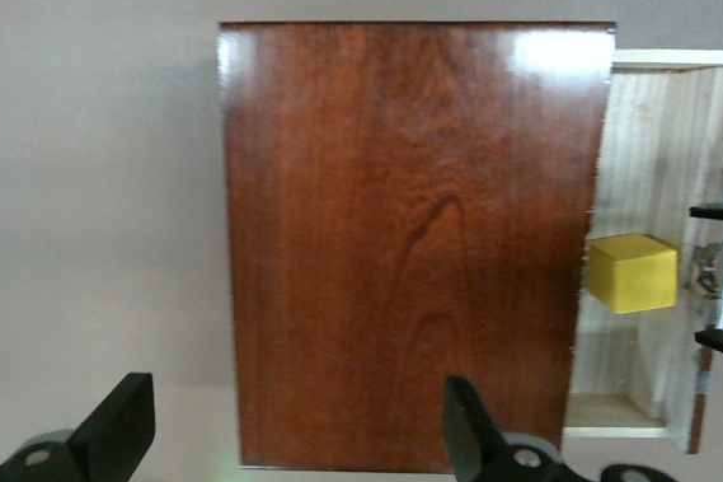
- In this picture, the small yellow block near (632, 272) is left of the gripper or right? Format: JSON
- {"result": "right"}
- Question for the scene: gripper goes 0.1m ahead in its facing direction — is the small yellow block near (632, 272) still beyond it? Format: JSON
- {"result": true}
